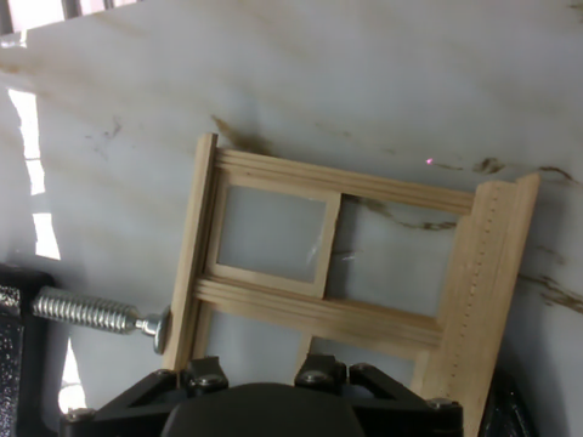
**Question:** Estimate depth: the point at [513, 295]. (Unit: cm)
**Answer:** 25.8 cm.

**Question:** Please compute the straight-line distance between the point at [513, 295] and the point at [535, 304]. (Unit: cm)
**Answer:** 1.0 cm.

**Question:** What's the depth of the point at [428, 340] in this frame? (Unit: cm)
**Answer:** 25.3 cm.

